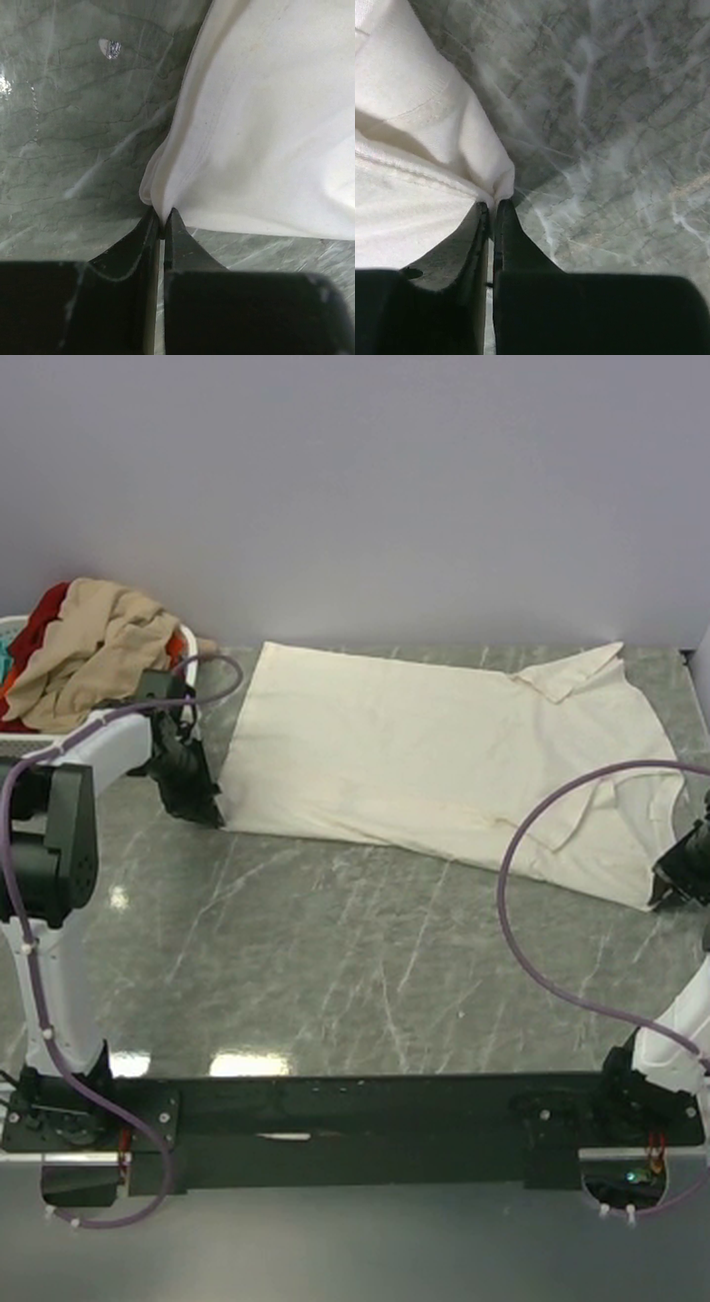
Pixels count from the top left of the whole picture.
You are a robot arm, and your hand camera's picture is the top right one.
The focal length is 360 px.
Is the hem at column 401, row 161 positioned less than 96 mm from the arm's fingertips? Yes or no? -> Yes
